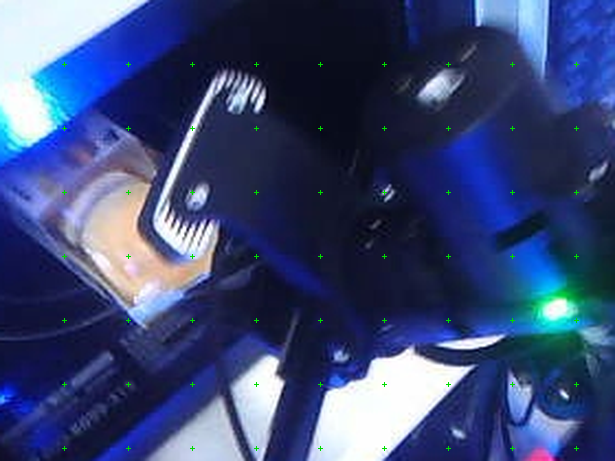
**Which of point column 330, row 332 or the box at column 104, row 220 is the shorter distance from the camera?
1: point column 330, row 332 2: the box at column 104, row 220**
1: point column 330, row 332

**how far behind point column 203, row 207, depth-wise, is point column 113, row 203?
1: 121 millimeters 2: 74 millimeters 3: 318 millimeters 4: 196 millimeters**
1: 121 millimeters

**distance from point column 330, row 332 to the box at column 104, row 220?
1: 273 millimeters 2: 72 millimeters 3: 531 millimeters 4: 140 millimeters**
4: 140 millimeters

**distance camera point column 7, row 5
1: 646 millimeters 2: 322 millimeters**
2: 322 millimeters

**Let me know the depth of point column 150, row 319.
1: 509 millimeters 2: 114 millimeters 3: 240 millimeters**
1: 509 millimeters

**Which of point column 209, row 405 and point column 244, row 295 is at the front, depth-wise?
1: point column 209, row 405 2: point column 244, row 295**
2: point column 244, row 295

